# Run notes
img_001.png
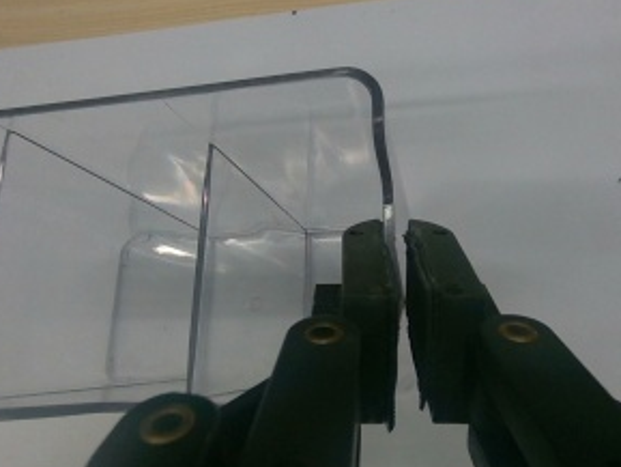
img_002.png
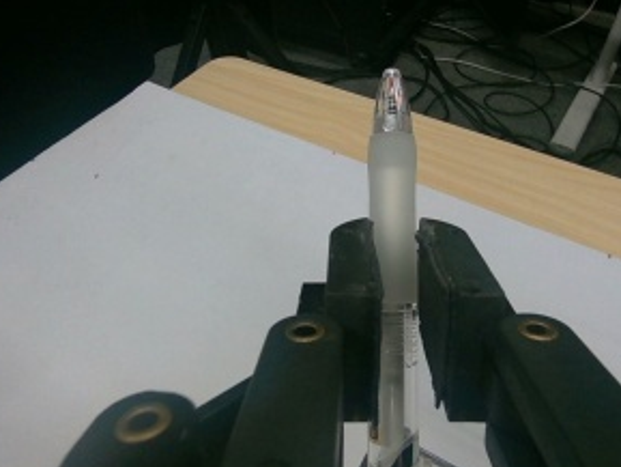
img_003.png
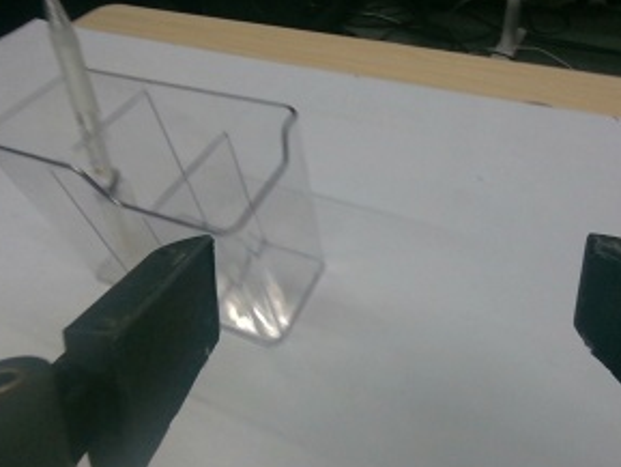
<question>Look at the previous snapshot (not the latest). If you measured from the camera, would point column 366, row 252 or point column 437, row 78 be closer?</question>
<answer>point column 366, row 252</answer>
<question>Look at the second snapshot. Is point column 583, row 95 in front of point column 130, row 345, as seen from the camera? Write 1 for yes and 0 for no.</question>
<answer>0</answer>
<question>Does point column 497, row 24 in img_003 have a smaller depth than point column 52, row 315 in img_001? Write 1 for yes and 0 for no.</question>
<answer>0</answer>
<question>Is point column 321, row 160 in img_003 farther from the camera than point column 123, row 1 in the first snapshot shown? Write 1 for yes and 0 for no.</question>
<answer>1</answer>
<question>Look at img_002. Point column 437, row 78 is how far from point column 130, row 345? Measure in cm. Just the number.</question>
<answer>143.3</answer>
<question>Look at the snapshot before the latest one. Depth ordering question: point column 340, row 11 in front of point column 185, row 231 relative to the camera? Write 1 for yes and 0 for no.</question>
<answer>0</answer>
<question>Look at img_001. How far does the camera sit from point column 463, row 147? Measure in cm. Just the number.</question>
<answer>18.1</answer>
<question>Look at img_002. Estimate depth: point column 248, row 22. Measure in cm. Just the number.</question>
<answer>126.4</answer>
